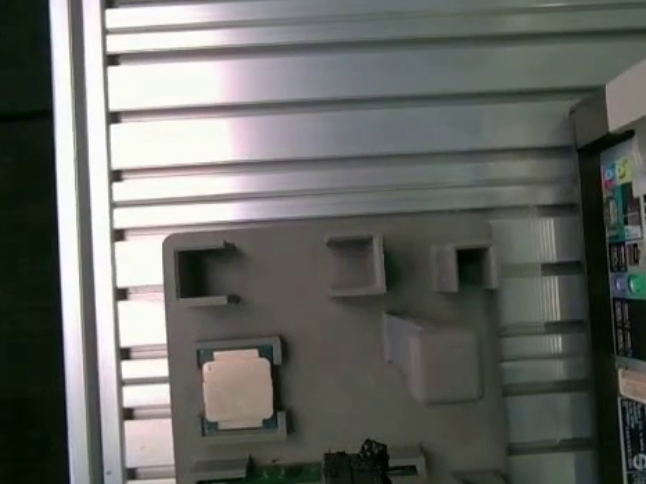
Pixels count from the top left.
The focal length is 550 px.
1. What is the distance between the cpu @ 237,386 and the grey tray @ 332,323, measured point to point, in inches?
2.8 in
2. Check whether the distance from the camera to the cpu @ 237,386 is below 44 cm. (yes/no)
yes
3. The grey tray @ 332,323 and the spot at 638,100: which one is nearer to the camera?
the spot at 638,100
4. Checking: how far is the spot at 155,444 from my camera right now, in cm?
35.7 cm
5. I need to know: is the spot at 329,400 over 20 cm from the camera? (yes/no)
yes
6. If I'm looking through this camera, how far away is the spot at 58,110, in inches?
14.5 in
